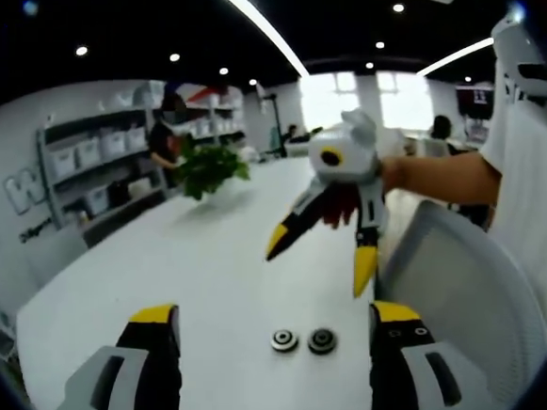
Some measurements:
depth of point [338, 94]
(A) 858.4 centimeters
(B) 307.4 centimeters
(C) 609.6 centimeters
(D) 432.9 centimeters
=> D
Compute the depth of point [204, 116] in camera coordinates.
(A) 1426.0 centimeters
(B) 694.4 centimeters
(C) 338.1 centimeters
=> C
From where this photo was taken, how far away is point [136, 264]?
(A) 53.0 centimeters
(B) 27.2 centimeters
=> A
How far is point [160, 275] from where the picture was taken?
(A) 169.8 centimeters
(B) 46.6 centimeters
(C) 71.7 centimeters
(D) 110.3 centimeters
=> B
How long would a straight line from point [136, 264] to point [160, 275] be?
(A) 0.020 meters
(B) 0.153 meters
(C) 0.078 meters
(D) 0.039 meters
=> B
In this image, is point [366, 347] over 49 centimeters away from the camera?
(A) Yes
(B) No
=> B
